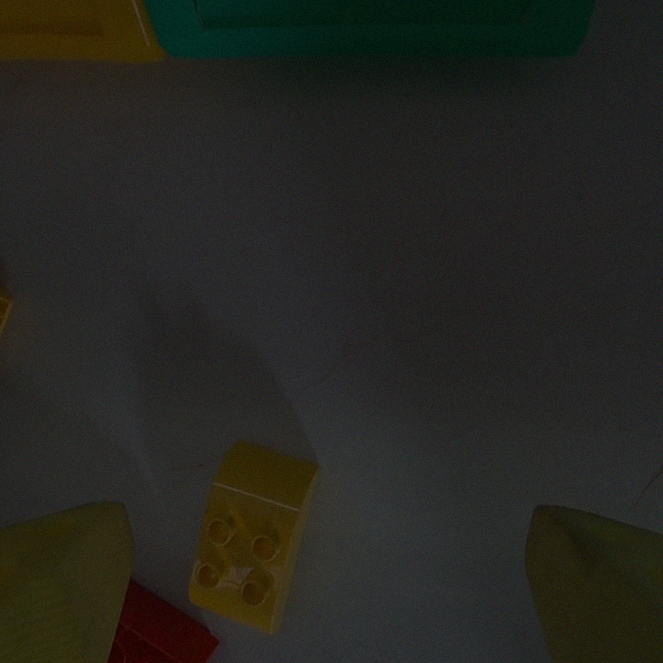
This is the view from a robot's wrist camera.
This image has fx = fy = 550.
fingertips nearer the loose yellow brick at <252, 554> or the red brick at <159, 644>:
The loose yellow brick
